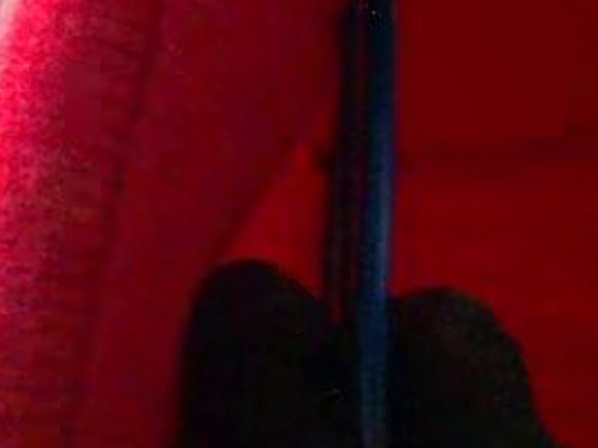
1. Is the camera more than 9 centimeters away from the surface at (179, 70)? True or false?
false
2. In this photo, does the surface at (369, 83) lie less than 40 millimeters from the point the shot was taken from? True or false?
false
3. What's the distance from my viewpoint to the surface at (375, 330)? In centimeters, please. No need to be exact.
About 8 centimeters.
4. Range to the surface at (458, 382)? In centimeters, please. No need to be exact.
Around 7 centimeters.
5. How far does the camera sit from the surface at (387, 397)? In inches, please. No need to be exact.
I'd say 3 inches.
